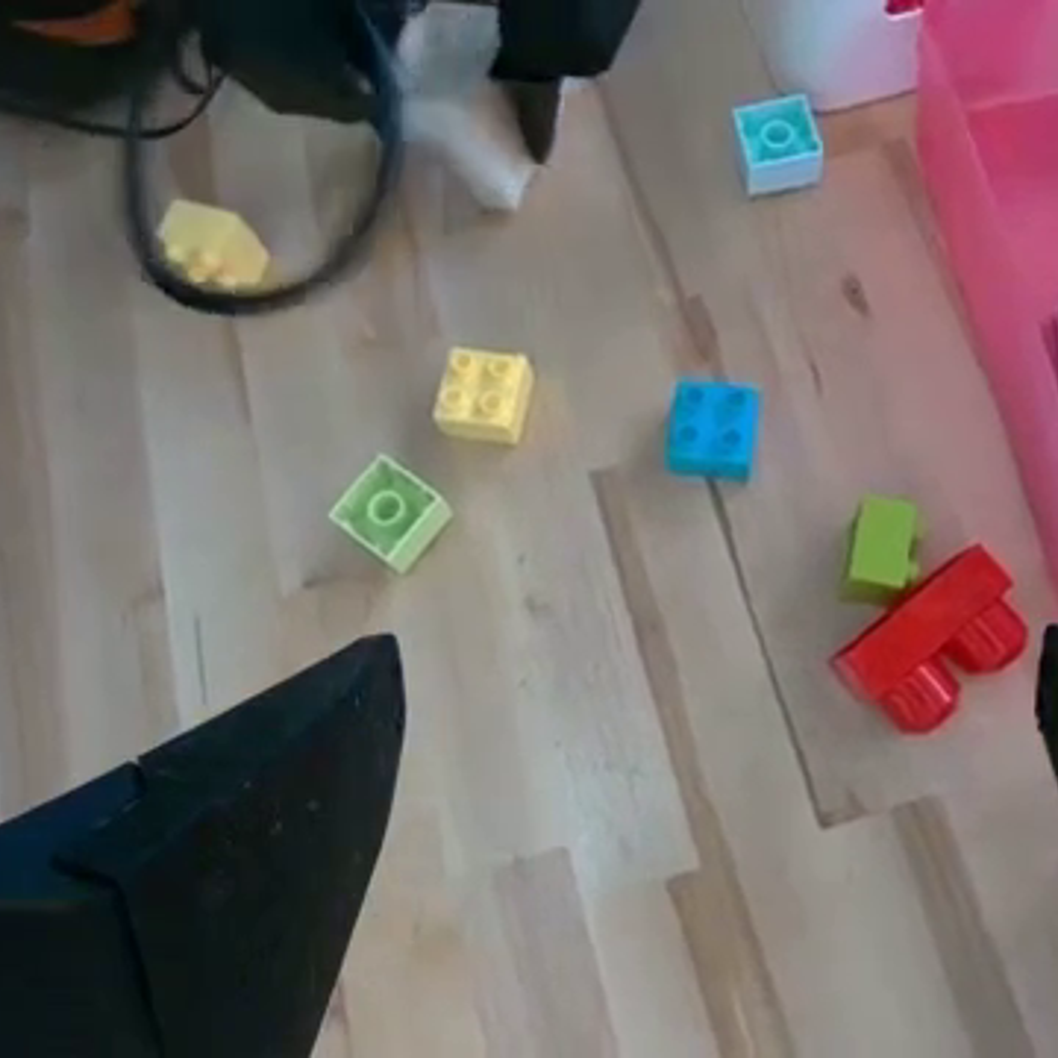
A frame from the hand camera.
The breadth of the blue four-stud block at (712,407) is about 31 mm.
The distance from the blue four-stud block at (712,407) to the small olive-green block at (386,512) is 131 mm.
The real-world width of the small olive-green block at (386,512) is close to 38 mm.
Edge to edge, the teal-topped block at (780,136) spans 32 mm.
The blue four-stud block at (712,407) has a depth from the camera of 366 mm.
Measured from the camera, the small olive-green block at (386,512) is 367 mm away.
